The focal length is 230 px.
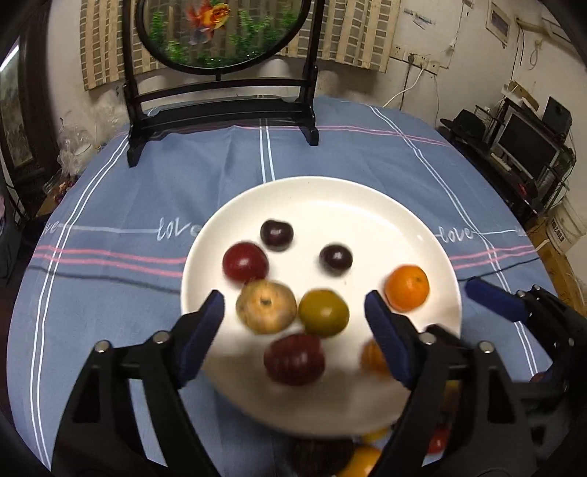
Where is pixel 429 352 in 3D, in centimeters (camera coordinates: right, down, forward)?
(4.8, 4.3, 6.1)

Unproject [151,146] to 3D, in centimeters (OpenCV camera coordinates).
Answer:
(-27.5, -16.8, 35.2)

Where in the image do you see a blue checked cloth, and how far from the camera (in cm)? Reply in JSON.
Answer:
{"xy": [146, 191], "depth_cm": 26.6}

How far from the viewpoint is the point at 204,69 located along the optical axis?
0.963 ft

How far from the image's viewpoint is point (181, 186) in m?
0.268

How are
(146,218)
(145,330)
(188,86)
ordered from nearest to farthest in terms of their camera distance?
(145,330), (146,218), (188,86)

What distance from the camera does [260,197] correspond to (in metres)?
0.236

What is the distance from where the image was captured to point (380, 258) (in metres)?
0.227

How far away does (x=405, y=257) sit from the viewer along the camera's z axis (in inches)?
8.93

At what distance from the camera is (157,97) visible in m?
0.301

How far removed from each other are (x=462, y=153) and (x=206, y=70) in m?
1.271

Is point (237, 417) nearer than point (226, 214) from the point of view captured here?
Yes

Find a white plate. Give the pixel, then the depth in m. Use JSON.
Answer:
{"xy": [319, 198], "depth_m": 0.256}

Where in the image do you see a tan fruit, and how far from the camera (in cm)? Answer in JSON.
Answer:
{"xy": [265, 306], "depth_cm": 15.4}

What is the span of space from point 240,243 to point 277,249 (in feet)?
0.152

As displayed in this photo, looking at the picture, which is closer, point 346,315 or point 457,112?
point 346,315

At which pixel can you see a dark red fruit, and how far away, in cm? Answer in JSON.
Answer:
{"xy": [294, 359], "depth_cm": 12.4}

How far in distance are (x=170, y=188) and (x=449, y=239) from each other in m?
0.387

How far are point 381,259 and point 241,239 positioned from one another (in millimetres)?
146

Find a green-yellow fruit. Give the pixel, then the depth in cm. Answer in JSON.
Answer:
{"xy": [323, 312], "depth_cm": 15.1}

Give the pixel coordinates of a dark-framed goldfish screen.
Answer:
(219,33)

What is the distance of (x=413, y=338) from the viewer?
0.072 metres

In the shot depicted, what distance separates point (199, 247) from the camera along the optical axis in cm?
18.4
